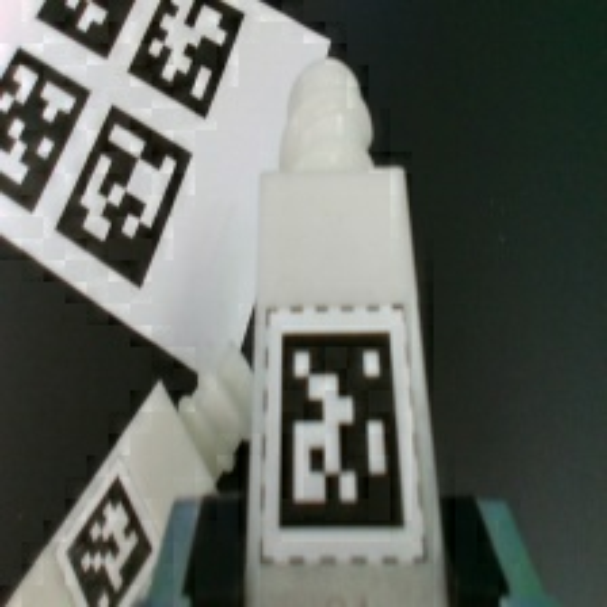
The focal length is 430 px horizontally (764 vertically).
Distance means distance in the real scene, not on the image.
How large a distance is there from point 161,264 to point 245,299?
41 mm

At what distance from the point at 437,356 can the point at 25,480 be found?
6.85 inches

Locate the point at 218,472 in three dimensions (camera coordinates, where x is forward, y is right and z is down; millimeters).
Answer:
(159, -33, 36)

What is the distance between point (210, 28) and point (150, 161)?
0.194 feet

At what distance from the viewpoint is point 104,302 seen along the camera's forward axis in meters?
0.19

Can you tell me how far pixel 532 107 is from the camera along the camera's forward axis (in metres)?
0.24

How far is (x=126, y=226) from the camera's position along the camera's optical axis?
8.07 inches

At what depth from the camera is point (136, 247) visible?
0.20m

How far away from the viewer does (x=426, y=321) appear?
7.75 inches

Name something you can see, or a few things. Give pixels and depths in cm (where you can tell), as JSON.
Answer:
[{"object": "black-and-white square tag", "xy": [340, 413]}, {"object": "marker board", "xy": [123, 136], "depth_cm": 22.0}, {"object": "leg", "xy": [340, 299]}]

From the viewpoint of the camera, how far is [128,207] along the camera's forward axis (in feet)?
0.68

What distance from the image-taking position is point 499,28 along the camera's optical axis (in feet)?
0.82

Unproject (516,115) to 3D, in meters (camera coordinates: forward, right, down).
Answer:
(0.234, 0.113, -0.056)

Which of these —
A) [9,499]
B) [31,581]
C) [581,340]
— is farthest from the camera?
[581,340]

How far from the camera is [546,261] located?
0.682 ft

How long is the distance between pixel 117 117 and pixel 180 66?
36 millimetres

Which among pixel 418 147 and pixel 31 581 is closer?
pixel 31 581

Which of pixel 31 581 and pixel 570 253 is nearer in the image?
pixel 31 581
